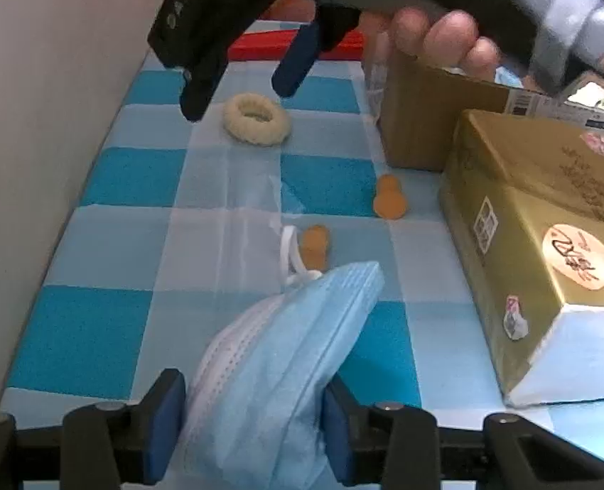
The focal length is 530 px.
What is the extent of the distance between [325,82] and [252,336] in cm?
29.3

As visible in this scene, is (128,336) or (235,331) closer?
(235,331)

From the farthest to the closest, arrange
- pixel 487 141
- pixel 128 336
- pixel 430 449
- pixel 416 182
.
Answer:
pixel 416 182 > pixel 487 141 > pixel 128 336 > pixel 430 449

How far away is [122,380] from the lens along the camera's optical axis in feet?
0.627

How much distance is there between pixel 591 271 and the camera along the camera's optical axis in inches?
6.67

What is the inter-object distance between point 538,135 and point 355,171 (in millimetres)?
110

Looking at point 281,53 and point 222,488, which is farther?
point 281,53

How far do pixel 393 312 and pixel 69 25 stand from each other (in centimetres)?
21.1

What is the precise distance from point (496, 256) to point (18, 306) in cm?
20.2

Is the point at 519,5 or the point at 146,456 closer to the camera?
the point at 146,456

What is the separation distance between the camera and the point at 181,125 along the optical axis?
0.329m

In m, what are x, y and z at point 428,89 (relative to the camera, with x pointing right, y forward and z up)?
(0.069, 0.271, 0.083)

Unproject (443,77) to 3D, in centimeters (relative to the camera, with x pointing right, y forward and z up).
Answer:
(7.6, 26.4, 8.9)

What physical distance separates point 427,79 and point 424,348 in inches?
5.55

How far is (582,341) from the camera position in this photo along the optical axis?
16.8cm

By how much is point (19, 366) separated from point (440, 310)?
0.183 meters

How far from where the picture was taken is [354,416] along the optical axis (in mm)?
107

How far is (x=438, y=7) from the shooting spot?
0.178m

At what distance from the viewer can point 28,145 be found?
0.664ft

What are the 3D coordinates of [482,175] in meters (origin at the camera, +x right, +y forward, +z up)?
(0.082, 0.229, 0.031)

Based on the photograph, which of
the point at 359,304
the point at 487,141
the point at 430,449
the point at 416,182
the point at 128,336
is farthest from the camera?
the point at 416,182

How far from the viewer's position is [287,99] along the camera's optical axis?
0.366 metres

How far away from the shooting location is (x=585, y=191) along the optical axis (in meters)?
0.205
